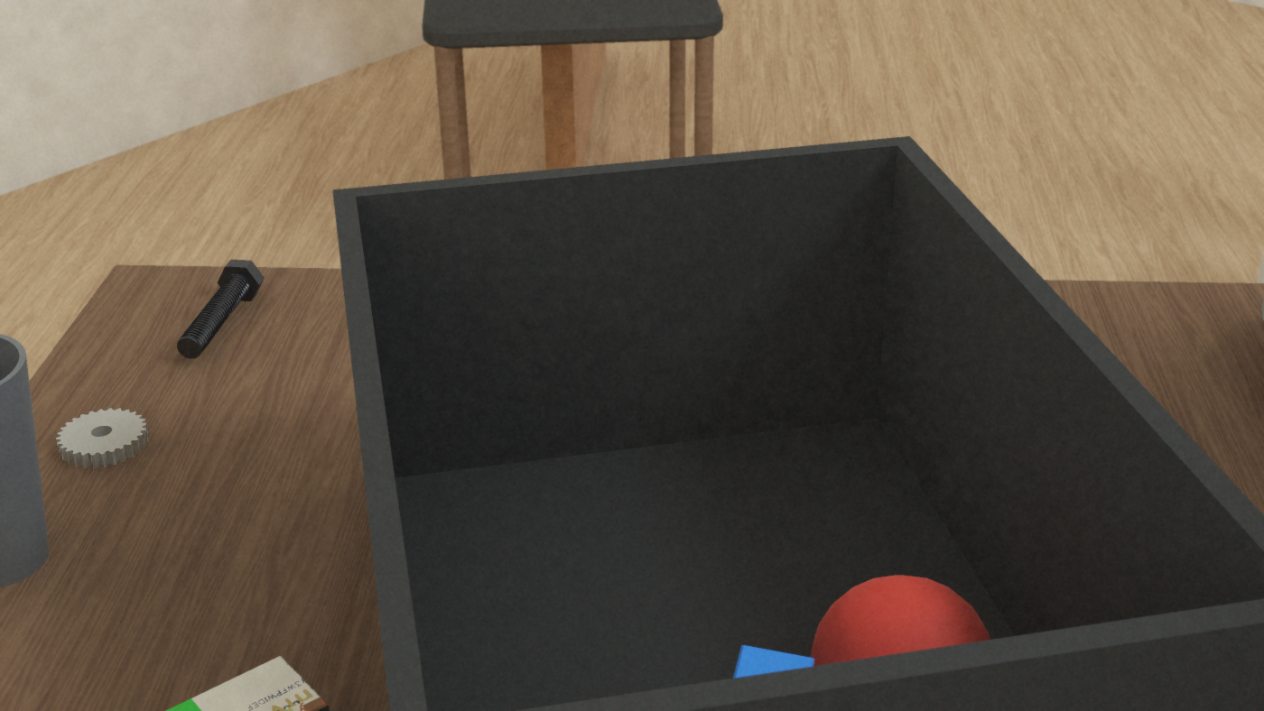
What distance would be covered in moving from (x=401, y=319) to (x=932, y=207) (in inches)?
10.78

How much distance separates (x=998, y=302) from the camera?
731 millimetres

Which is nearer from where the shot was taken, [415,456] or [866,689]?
[866,689]

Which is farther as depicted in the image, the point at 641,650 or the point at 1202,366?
the point at 1202,366

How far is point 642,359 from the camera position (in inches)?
34.24

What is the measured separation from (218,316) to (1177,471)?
62.5 cm

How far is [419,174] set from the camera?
300.8 cm

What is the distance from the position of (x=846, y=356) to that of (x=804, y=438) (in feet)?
0.169

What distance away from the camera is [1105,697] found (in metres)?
0.506

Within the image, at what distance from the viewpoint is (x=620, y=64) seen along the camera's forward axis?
3.511 meters

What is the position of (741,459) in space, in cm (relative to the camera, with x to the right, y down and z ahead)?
(6.0, 5.7, 88.6)

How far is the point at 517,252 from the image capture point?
823 mm

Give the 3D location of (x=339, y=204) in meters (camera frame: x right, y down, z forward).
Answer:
(-0.142, -0.073, 0.783)

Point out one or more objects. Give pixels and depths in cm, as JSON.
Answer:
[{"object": "bolt", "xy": [221, 305], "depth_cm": 101.7}]

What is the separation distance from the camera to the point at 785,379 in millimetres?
895

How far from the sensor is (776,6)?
3.843m

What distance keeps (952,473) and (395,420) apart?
0.291 meters

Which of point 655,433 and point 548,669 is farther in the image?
point 655,433
